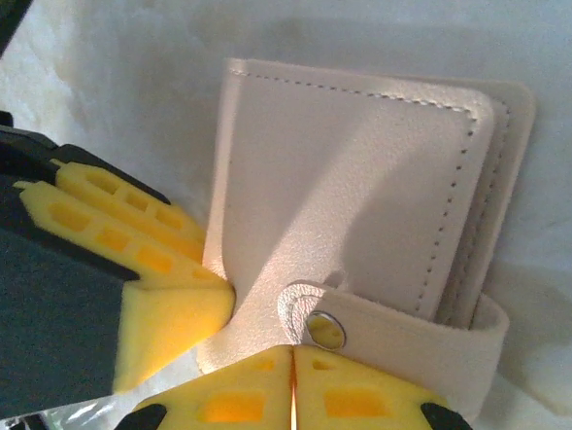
Prompt: What distance is the spot at pixel <571, 219> from the camera at in cm? No need to be exact. Digits only.
Response: 7

Prompt: Find the depth of the spot at pixel <195, 14>. (in cm) No need to be exact. Digits only.
Response: 13

Prompt: What is the distance between the camera and the spot at pixel <550, 352> in cm? No need to be exact. Digits only.
Response: 8

Prompt: If you stretched a string from the spot at pixel <390, 143> straight to the spot at pixel <181, 373>, how long would it be in cm? No need to be exact. Digits only.
Response: 15

